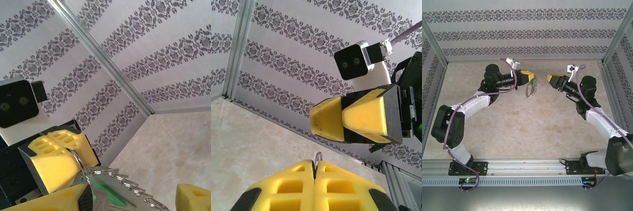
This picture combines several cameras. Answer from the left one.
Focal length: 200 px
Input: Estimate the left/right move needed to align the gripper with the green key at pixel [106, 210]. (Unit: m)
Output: 0.021 to the left
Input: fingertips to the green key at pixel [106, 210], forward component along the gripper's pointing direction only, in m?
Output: 0.038
